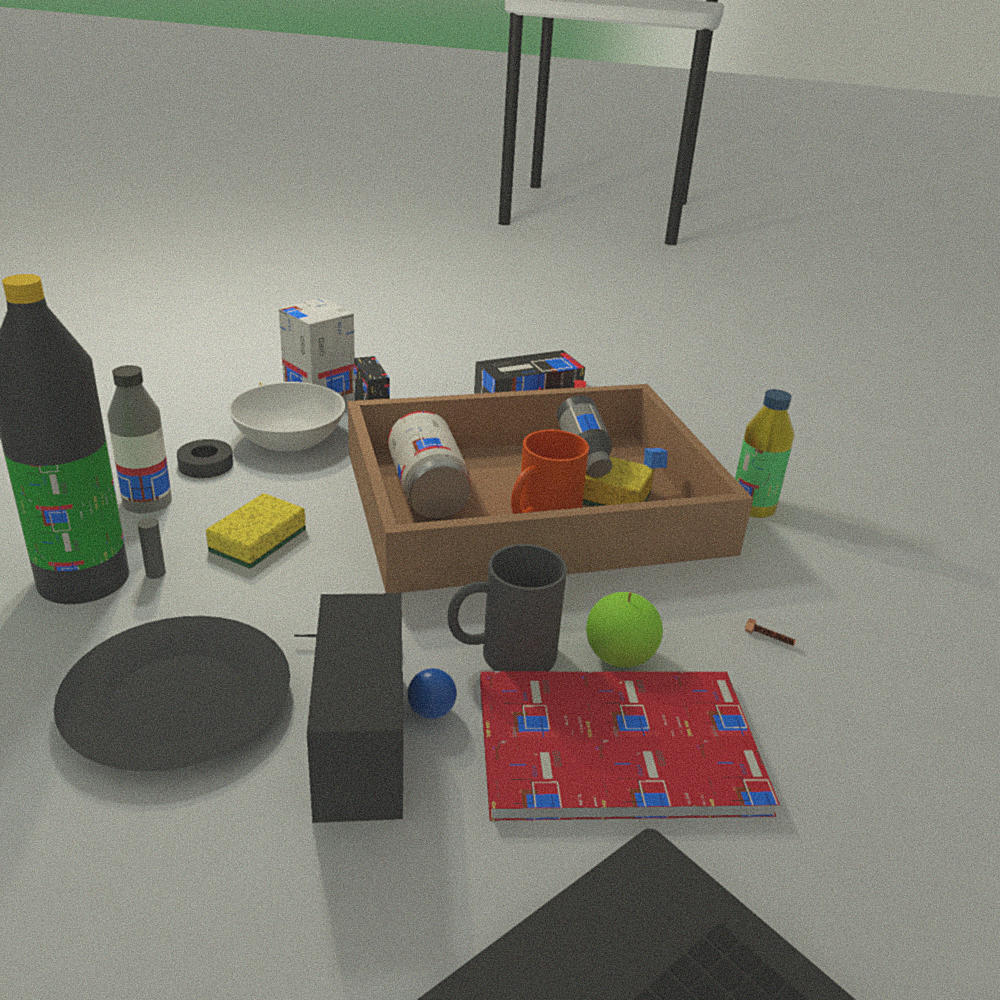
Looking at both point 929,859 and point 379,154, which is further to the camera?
point 379,154

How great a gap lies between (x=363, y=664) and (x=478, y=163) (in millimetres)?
2246

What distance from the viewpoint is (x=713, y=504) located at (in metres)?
1.025

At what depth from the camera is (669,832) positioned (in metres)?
0.738

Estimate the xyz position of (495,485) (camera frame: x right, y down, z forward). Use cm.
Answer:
(-0.5, -1.8, 116.9)

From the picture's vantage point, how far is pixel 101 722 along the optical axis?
0.791 metres

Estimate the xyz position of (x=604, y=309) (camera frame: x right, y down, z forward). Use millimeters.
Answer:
(190, -346, 1737)

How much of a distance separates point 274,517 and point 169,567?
0.119 metres

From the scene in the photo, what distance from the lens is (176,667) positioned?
0.858m

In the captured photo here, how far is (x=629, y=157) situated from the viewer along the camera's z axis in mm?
2902

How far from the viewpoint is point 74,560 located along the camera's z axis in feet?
2.978

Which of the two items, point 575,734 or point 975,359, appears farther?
point 975,359

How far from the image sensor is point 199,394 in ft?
4.406

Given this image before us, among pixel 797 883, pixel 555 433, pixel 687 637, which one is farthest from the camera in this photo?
pixel 555 433

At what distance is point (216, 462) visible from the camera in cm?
114.6

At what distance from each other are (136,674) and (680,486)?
660mm

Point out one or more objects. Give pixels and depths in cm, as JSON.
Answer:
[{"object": "bottle", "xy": [138, 443], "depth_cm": 103.2}, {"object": "box", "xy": [528, 373], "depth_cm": 134.6}]

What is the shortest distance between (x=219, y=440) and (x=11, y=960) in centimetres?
68.4
